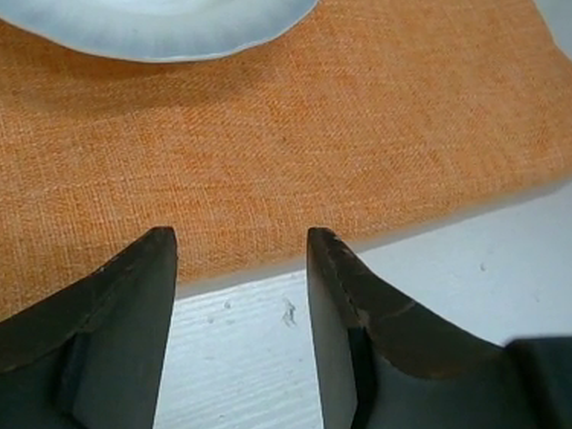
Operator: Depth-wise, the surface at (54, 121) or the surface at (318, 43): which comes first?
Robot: surface at (54, 121)
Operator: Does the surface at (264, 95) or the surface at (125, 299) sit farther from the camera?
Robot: surface at (264, 95)
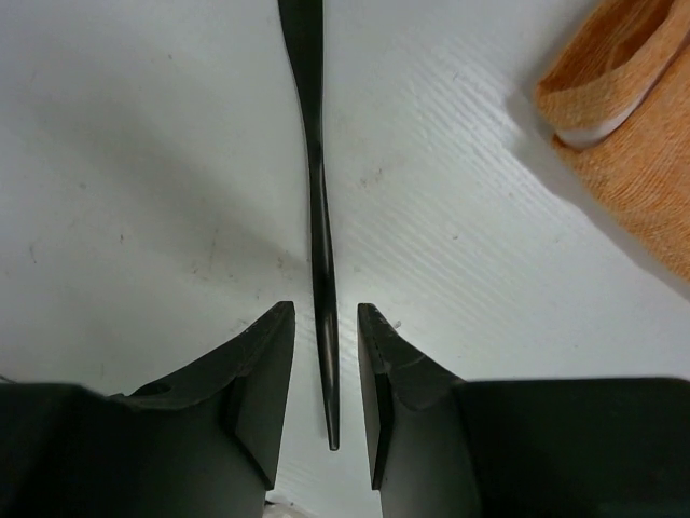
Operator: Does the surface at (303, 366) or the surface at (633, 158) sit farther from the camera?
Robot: surface at (303, 366)
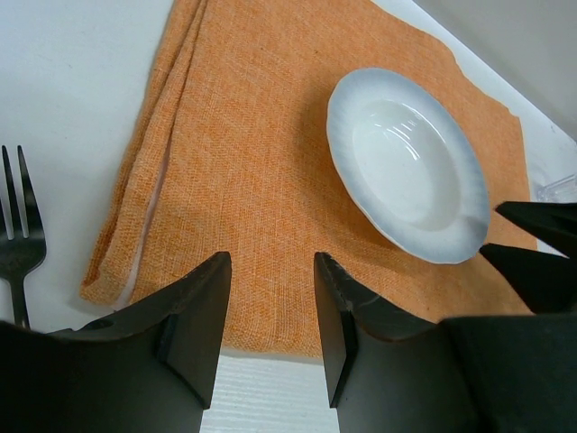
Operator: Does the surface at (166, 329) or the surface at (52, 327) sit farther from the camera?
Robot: surface at (52, 327)
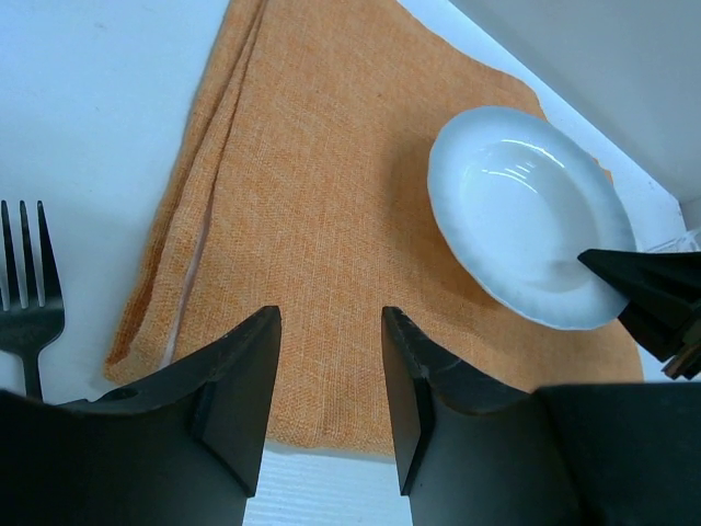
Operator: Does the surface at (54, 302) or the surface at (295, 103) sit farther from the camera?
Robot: surface at (295, 103)
